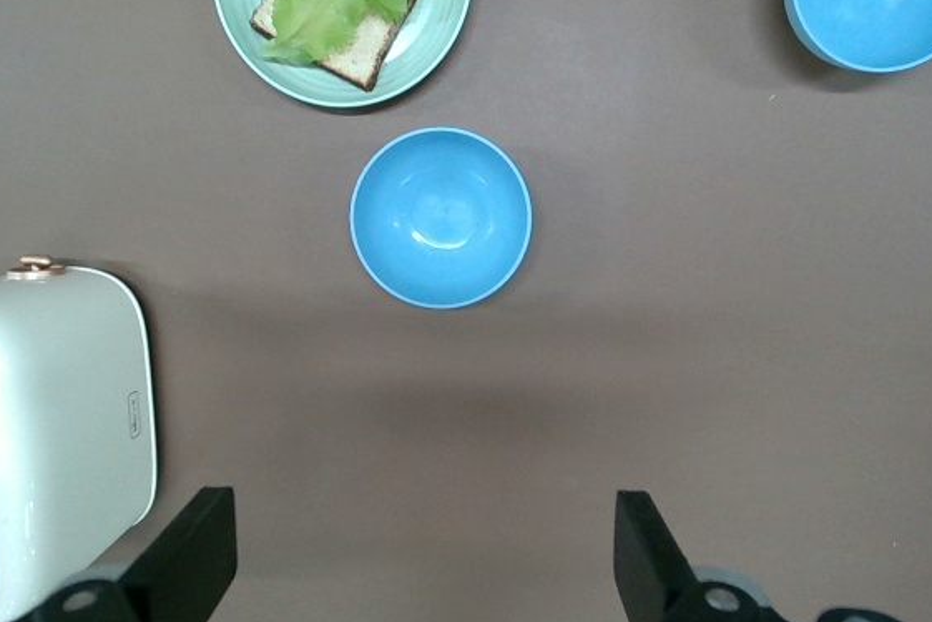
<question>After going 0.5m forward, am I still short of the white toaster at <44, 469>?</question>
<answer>nope</answer>
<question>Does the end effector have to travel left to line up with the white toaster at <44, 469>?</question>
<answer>yep</answer>
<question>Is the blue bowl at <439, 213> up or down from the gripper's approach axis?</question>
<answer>up</answer>
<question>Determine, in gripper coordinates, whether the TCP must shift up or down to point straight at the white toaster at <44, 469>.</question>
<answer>down</answer>
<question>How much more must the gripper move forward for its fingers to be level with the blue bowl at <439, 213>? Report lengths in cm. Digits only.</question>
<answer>36.3</answer>
